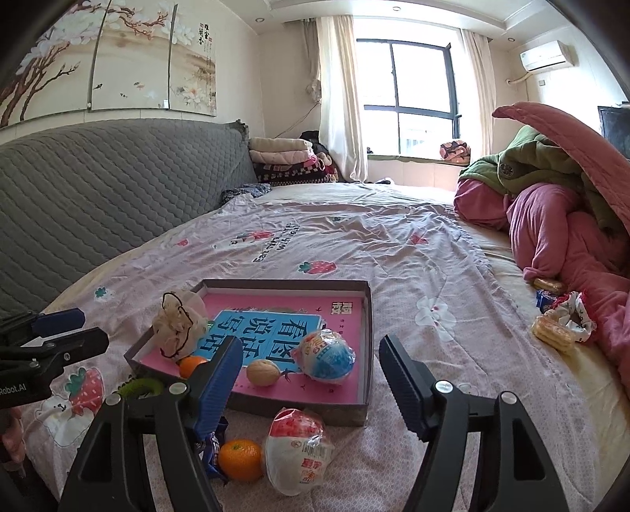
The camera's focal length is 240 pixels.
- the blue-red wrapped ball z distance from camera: 21.0 centimetres.
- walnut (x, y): (x=262, y=372)
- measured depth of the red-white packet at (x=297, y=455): 12.8 centimetres.
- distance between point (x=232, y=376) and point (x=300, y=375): 16.2 centimetres.
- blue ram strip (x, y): Blue ram strip not found.
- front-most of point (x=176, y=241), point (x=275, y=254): Point (x=275, y=254).
